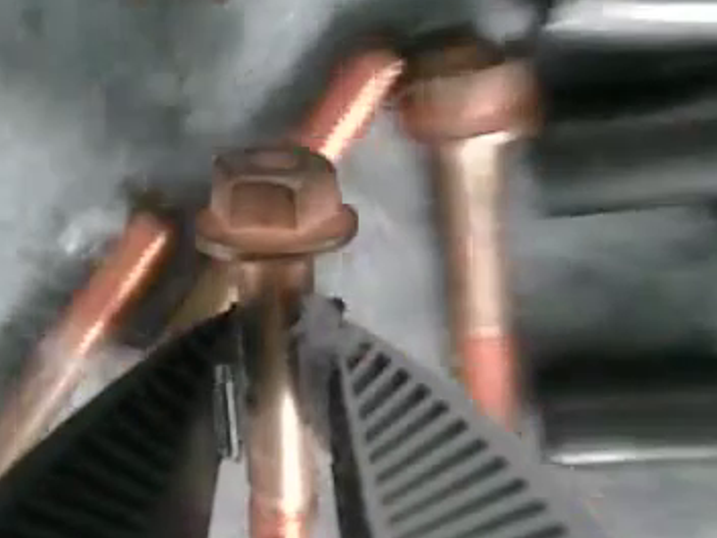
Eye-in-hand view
What is the distance between the camera and the copper bolt @ (x=273, y=206)? Roughly is fine. It's roughly 11 centimeters from the lens.
From where this photo was taken, how far away is the point at (x=56, y=129)? Roughly is fine. Around 14 centimeters.
Estimate the camera's range to the point at (x=37, y=459). Roughly is fine. 10 centimeters or so.
What's nearer the camera in this picture, the point at (x=695, y=267) or the point at (x=489, y=123)? The point at (x=489, y=123), I think.
